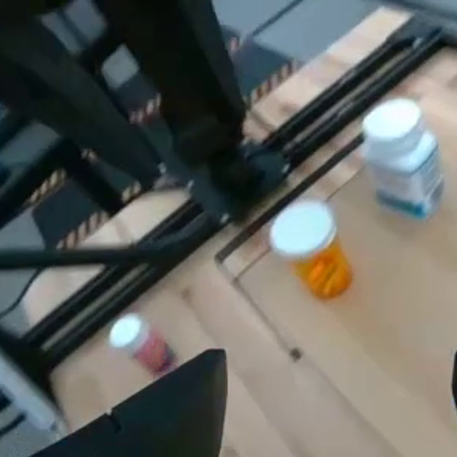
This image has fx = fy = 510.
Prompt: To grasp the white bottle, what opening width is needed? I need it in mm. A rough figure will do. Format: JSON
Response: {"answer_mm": 51}

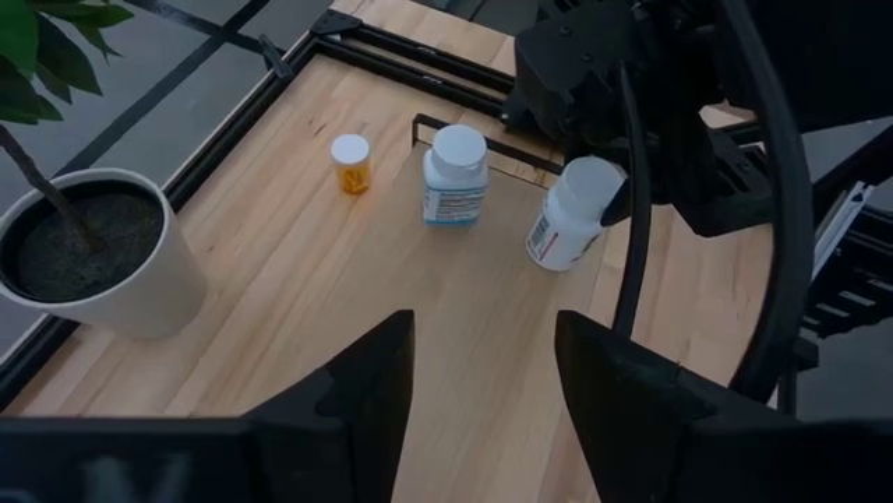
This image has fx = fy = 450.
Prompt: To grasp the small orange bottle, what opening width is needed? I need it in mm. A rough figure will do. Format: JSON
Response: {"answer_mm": 40}

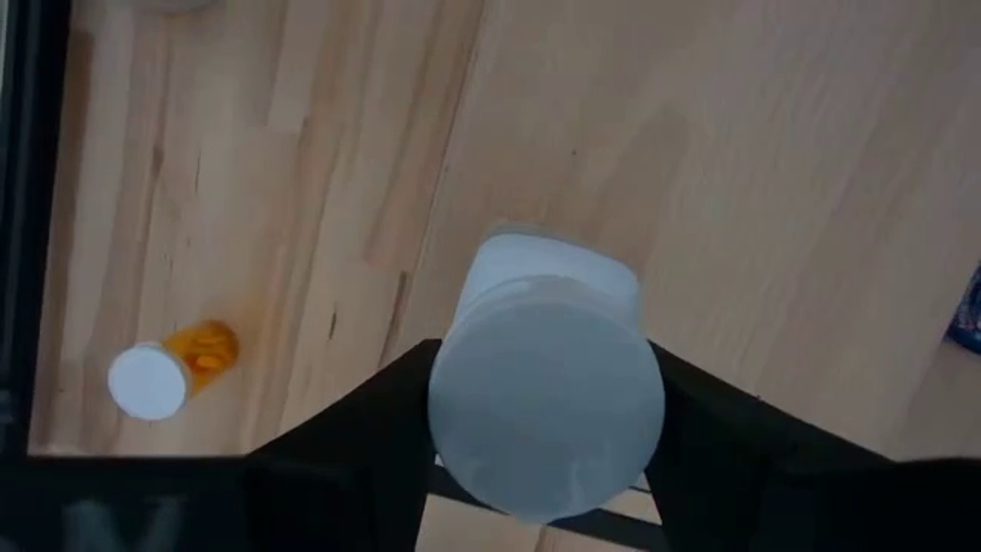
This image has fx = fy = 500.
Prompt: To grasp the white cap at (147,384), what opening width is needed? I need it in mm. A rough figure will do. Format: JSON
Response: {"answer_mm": 43}

